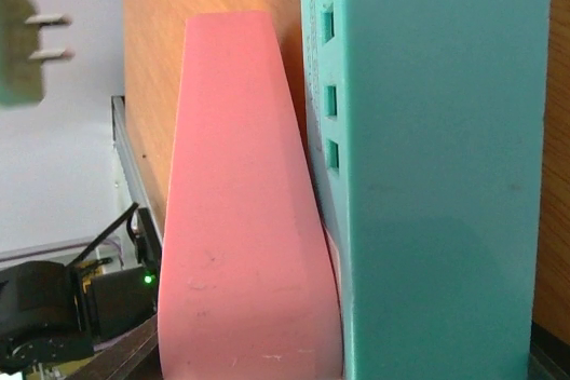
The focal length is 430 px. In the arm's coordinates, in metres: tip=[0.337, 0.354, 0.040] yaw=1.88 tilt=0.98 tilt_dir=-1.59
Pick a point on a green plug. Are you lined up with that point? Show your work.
Green plug: pixel (21, 57)
Going straight down, the gripper lands at: (440, 292)
Offset right in the image ≈ -0.108 m
Offset up in the image ≈ 0.065 m
Image right, in the arm's axes = (cos(yaw), sin(yaw)) = (cos(1.88), sin(1.88)) = (-0.304, 0.953)
Image up, in the arm's axes = (-sin(yaw), cos(yaw)) = (-0.953, -0.304)
Move = offset right × image right + offset up × image up = -0.108 × (-0.304, 0.953) + 0.065 × (-0.953, -0.304) = (-0.029, -0.123) m
New position = tip + move = (0.337, 0.354) + (-0.029, -0.123) = (0.308, 0.231) m
Length of the move = √((-0.029)² + (-0.123)²) = 0.126 m
Lined up (within 0.02 m)? 0.126 ≥ 0.02, so no
